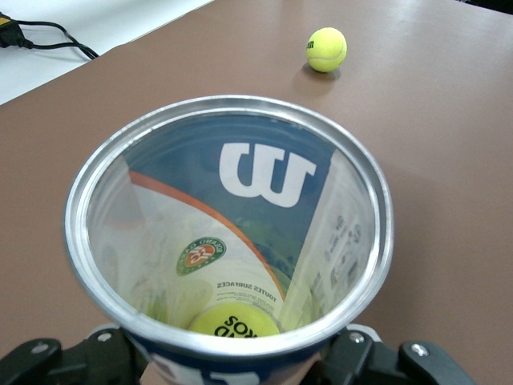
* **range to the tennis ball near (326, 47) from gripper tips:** 448 millimeters
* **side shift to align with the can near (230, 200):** Left 5 millimeters
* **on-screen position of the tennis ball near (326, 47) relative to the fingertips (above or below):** Above
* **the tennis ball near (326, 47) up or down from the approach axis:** Up
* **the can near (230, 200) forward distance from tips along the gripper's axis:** 8 millimeters
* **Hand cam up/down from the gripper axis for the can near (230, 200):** Up
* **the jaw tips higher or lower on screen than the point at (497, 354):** Higher
